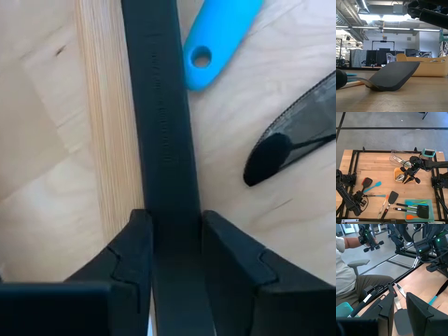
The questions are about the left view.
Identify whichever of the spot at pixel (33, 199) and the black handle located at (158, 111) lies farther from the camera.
the spot at pixel (33, 199)
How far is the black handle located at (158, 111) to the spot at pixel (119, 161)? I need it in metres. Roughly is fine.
0.02m
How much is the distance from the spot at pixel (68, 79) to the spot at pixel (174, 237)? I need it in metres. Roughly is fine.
0.07m
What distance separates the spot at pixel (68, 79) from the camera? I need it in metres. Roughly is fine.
0.12m
